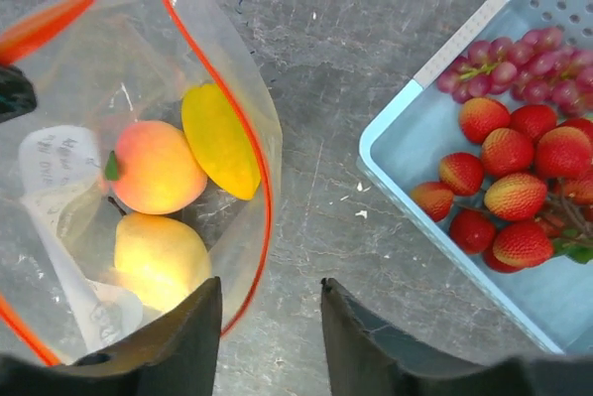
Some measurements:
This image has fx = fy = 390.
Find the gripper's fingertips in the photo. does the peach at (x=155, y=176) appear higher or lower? higher
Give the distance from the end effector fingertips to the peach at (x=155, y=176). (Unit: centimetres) 18.1 cm
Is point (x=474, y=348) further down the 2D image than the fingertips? yes
